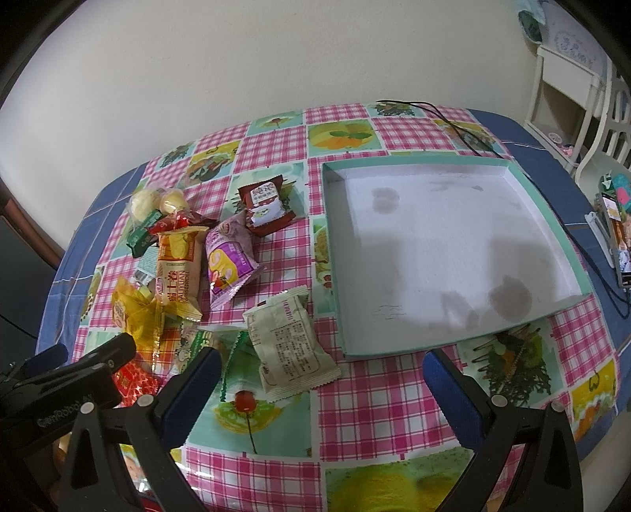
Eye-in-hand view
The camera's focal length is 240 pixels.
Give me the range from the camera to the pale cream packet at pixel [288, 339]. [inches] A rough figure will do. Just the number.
7

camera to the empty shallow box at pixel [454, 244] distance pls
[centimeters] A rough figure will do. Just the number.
23

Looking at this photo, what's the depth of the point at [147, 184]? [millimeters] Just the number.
417

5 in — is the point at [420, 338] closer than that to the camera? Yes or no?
no

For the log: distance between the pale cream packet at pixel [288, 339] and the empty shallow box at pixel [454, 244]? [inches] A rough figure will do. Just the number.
8

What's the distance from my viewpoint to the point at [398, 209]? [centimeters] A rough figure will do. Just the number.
26

